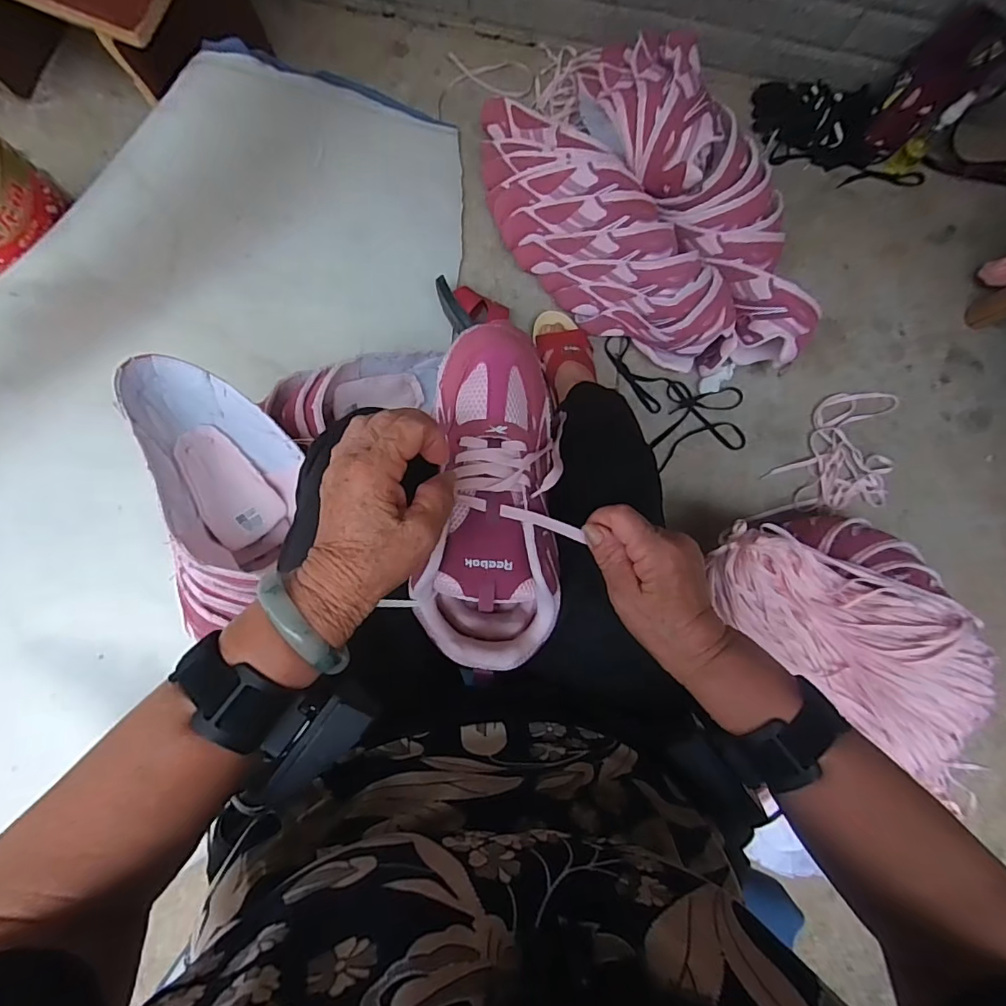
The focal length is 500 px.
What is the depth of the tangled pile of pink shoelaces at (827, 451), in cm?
85.2
